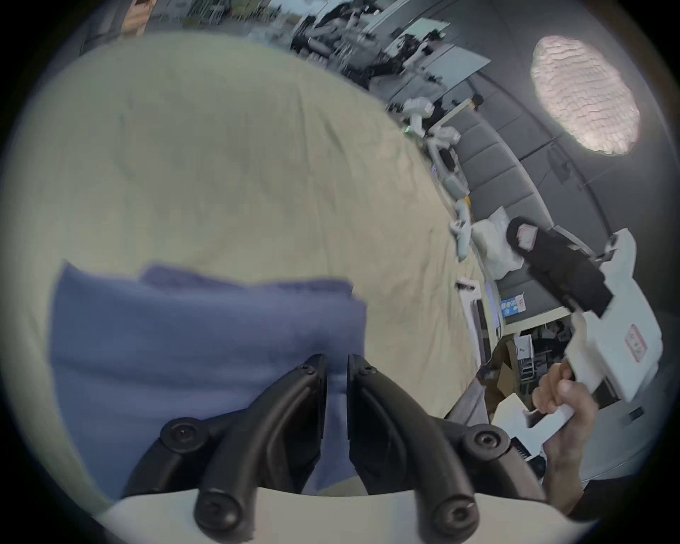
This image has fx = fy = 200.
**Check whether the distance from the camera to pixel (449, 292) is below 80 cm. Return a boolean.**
True

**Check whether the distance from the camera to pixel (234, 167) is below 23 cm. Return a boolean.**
True

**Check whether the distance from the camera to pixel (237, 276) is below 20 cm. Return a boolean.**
True

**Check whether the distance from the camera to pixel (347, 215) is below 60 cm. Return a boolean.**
True

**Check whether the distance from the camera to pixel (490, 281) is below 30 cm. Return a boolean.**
False

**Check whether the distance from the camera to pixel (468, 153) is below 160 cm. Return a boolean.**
True

